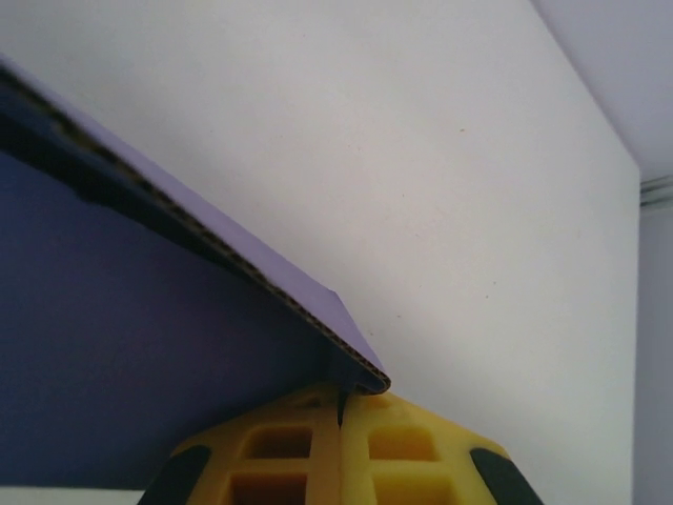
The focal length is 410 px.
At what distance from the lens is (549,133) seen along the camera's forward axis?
0.45 m

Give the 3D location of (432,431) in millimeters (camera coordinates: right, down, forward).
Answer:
(16, 30, 69)

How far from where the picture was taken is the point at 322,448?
6.4cm

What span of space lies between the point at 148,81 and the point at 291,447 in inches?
7.21

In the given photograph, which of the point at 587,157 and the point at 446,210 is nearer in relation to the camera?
the point at 446,210

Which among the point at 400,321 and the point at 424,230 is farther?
the point at 424,230

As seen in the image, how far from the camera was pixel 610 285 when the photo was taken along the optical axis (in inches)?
18.66

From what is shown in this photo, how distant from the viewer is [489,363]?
1.010 ft

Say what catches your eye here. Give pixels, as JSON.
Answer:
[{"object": "paper box", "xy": [126, 347]}]

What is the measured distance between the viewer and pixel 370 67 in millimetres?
289

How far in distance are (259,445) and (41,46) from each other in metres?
0.19

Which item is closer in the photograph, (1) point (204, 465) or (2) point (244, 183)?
(1) point (204, 465)

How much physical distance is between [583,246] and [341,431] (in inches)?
18.34

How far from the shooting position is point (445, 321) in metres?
0.29

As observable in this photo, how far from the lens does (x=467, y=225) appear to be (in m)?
0.32

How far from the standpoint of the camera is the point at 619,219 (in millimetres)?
533

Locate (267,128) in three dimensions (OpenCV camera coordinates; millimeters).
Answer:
(-39, -68, 227)

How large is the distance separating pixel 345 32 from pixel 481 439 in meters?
0.28
